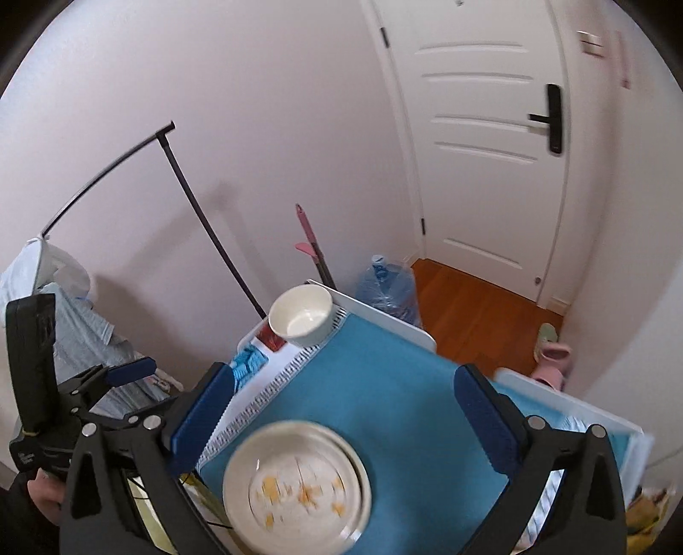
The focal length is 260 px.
The camera is separated from the dark rack pole seen at (x=160, y=135) by 33.7 cm.
The width across the white bowl seen at (x=302, y=313) works out to 10.0 cm.
